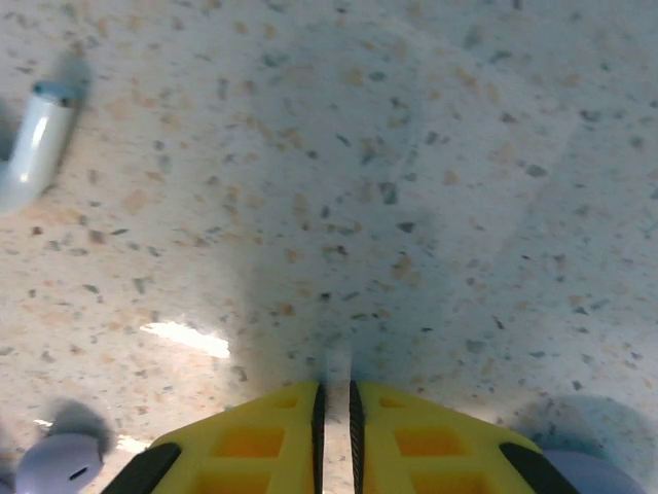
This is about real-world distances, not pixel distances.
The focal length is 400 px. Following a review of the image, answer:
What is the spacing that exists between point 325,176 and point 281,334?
3.6cm

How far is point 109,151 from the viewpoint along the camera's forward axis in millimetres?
75

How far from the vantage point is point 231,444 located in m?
0.070

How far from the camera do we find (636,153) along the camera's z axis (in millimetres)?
75

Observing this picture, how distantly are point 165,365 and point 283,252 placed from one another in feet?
0.127

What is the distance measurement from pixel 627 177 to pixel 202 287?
0.087 m

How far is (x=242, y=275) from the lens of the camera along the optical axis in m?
0.083

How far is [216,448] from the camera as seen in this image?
65mm

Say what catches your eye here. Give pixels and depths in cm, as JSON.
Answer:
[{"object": "pale-lavender earbud", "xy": [60, 465], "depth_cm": 8.9}, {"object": "whitish earbud", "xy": [31, 144], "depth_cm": 6.8}]

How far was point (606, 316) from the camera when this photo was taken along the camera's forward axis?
0.286 feet

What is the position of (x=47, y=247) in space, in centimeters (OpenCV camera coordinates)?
(-5.7, -0.1, 8.1)

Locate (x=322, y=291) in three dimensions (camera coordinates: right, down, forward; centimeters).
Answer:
(-0.2, 0.8, 8.5)

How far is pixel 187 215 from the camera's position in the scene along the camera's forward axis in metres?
0.079

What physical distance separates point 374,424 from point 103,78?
3.02 inches

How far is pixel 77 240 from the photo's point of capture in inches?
3.16
